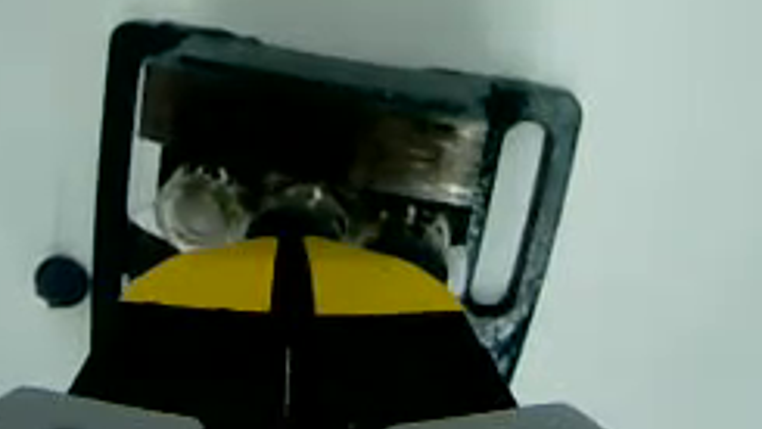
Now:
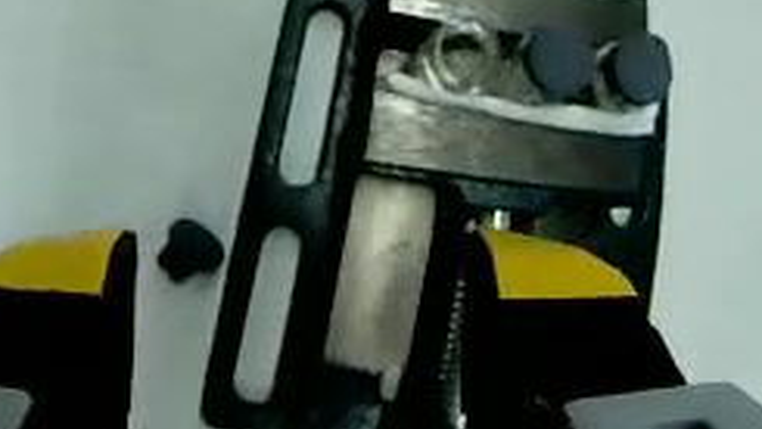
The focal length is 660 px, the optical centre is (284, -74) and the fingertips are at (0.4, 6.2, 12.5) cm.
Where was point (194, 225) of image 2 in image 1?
[67, 260]
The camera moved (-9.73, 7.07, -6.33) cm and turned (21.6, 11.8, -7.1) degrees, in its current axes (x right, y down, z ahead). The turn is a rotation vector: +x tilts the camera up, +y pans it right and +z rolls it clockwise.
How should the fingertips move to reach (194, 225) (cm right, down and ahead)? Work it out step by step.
In image 1: (67, 260)
Lens distortion: too large to triangulate
Estimated depth ≈ 18.3 cm
Right of the camera ≈ -2.7 cm
Down from the camera ≈ 9.0 cm
From the fingertips = (right, down, depth) - fingertips = (-2.7, 9.0, 18.3) - (0.4, 6.2, 12.5) = (-3.1, 2.8, 5.8) cm
Would the fingertips close on that exact spot? no
